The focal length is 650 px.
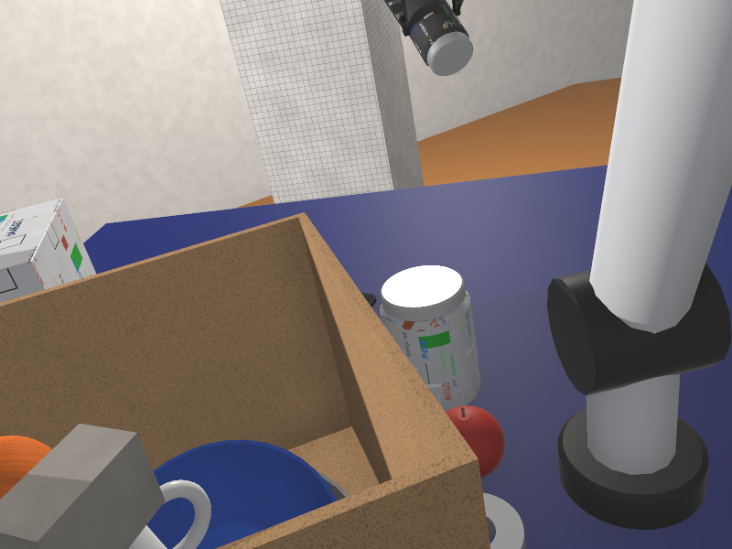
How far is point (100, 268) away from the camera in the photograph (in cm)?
106.1

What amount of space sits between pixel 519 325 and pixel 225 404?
331 mm

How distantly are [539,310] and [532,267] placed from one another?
0.10 meters

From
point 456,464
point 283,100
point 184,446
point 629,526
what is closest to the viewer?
point 456,464

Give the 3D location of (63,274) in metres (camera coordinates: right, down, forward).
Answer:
(-0.270, 0.000, 0.576)

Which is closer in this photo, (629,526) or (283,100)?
(629,526)

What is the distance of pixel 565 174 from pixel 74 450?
2.933 ft

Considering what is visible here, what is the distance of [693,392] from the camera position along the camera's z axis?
57.0 cm

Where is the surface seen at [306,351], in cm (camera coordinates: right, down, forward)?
(-5.2, 6.7, 55.6)

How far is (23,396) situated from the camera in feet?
1.62

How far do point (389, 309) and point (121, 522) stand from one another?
0.29 m

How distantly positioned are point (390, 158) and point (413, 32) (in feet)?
1.81

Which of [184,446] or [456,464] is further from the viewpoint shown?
[184,446]

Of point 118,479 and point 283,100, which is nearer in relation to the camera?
point 118,479

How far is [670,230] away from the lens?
13.22 inches

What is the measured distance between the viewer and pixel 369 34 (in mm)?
1272

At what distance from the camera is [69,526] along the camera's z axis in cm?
29.5

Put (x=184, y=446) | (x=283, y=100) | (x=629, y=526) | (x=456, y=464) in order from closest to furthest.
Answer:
(x=456, y=464) < (x=629, y=526) < (x=184, y=446) < (x=283, y=100)

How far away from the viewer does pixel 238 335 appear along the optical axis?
529 mm

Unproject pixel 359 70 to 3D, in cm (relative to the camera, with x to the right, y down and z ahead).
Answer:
(-1.4, -40.4, 128.1)

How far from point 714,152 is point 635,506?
264mm

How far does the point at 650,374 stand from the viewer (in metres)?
0.41

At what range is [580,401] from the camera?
587 millimetres
